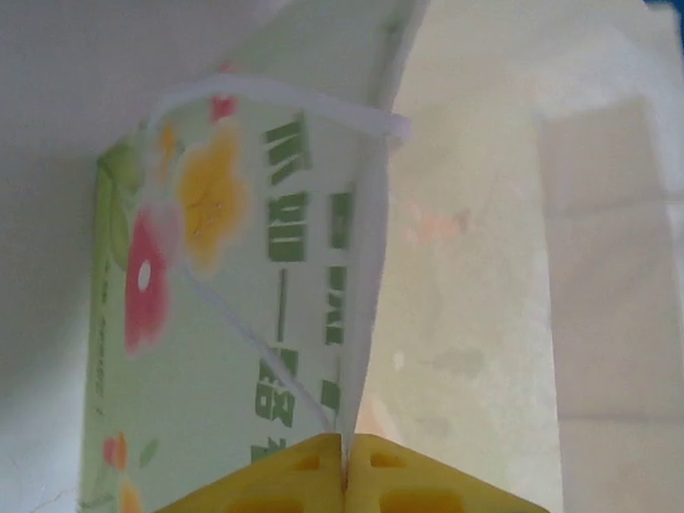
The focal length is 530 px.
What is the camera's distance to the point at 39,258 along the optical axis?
0.915 ft

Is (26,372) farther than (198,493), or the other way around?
(26,372)

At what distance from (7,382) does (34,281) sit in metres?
0.053

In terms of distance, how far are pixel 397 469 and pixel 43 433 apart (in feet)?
0.899

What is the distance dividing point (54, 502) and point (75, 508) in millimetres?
13

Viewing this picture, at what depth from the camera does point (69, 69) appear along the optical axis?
28.9cm

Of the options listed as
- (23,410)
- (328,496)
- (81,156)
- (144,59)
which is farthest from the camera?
(144,59)

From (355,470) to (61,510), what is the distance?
287mm

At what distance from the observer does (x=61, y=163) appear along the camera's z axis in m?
0.287

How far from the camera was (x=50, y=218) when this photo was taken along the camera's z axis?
11.13 inches

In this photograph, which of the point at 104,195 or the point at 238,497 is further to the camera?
the point at 104,195

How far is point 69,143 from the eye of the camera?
0.950 ft

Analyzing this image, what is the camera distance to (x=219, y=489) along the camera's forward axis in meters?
0.071

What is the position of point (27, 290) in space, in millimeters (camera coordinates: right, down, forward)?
(-166, 18, 275)

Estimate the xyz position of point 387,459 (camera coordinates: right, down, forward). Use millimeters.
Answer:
(7, 31, 81)

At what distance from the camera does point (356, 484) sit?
2.83 inches

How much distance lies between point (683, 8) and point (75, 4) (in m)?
0.606

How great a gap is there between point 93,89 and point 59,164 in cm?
4.9

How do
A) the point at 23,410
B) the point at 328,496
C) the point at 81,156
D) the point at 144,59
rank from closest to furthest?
the point at 328,496 → the point at 23,410 → the point at 81,156 → the point at 144,59

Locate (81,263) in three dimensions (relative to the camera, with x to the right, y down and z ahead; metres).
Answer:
(-0.147, 0.004, 0.295)

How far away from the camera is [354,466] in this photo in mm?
77

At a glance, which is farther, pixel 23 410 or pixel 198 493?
pixel 23 410

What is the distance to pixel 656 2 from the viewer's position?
59.1 cm
